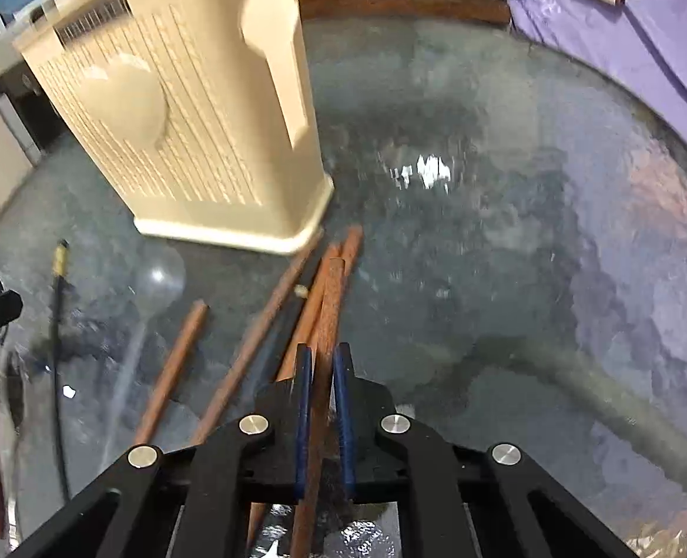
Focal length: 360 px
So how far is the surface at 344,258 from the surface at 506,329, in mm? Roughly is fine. roughly 86 millimeters
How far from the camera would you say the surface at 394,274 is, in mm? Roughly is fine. 176 millimeters.
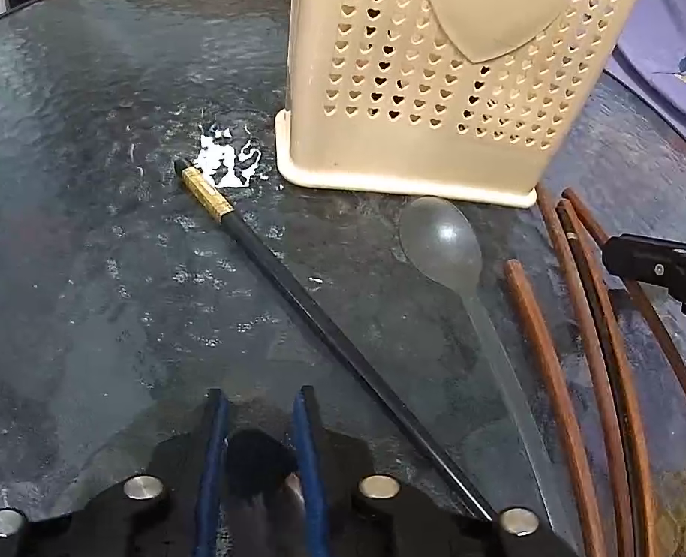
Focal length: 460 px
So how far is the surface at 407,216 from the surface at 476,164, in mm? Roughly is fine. roughly 47 millimeters
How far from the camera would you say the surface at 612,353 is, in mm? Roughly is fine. 170 millimeters.
